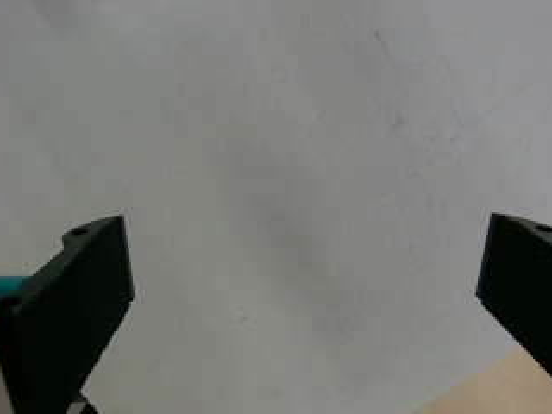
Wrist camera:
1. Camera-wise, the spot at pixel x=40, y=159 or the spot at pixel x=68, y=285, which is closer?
the spot at pixel x=68, y=285
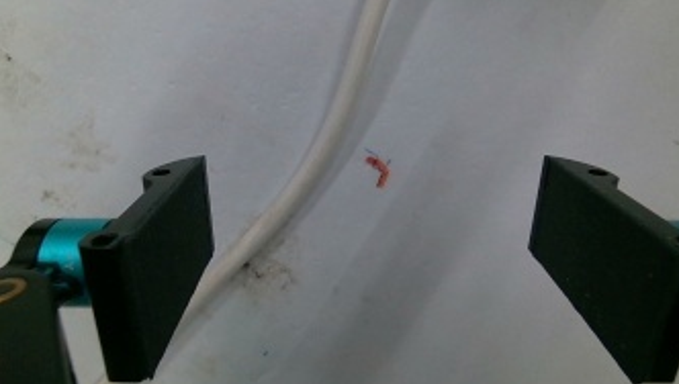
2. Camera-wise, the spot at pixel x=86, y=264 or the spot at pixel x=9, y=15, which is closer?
the spot at pixel x=86, y=264
